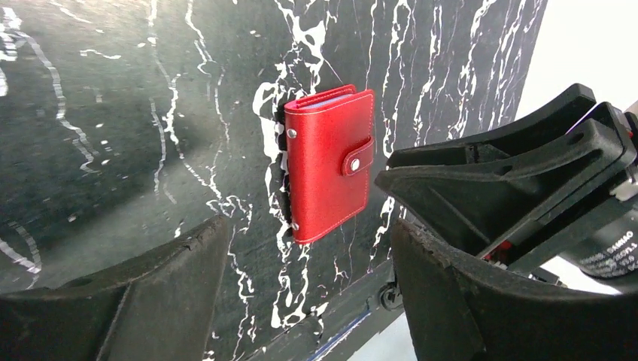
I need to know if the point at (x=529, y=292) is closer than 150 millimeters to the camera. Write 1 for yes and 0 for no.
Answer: 1
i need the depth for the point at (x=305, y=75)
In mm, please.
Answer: 212 millimeters
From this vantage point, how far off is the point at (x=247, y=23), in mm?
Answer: 174 millimeters
